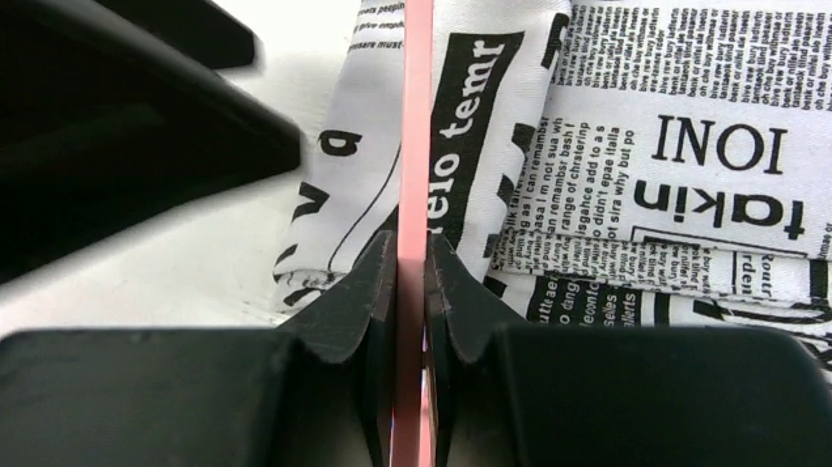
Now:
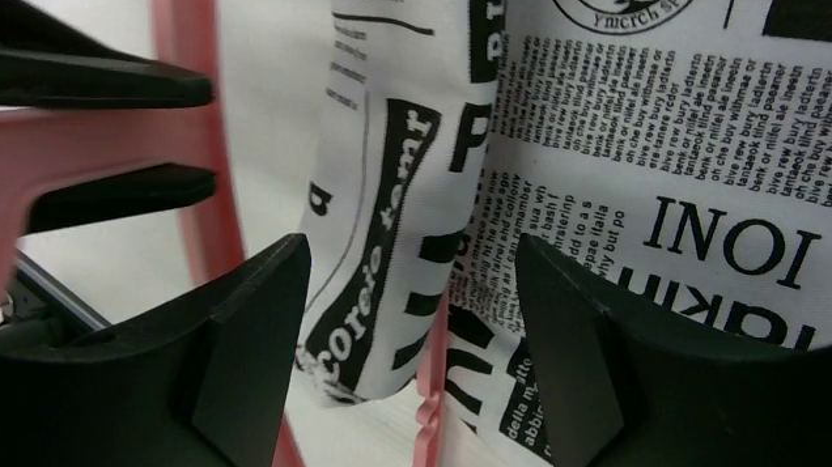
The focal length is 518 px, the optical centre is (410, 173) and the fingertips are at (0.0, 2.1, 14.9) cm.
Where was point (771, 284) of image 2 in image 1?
[759, 174]
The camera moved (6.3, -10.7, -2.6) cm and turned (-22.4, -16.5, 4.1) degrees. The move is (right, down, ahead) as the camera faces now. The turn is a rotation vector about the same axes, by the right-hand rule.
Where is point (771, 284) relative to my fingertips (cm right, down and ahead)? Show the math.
Match in image 1: (759, 174)
Lens distortion: small
Corrected for the turn = (759, 174) rotated by (22.4, 16.5, -4.1) degrees = (1092, -122)
Parallax in y = -122 - 284 = -406 px
Pixels from centre = -122 - 173 = -295 px
Depth = (focal length · move down - pixels from centre · move ahead) / parallax = (518 · (-10.7) - (-295) · (-2.6)) / (-406) = (-5542.6 - 767) / (-406) = -6309.6 / (-406) = 15.5 cm
Right of the camera ≈ 11.0 cm
Down from the camera ≈ 3.4 cm
From the fingertips = (right, down, depth) - fingertips = (11.0, 3.4, 15.5) - (0.0, 2.1, 14.9) = (11.0, 1.3, 0.6) cm
Between the fingers? no
